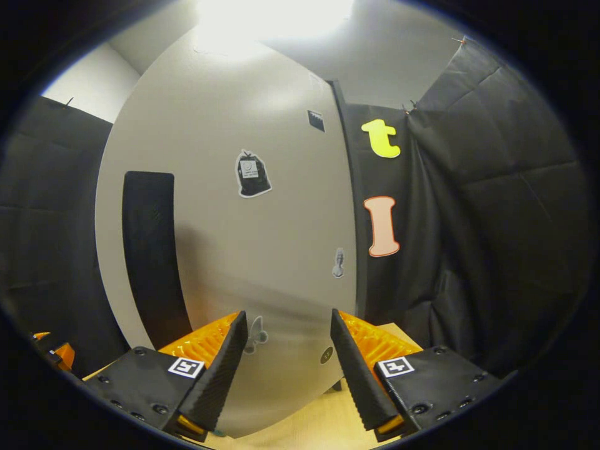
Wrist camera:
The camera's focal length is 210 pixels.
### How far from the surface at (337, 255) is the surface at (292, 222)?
10.5 centimeters.

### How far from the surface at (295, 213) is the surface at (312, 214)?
3.0 centimeters.

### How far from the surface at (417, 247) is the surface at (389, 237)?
18.2 centimeters.

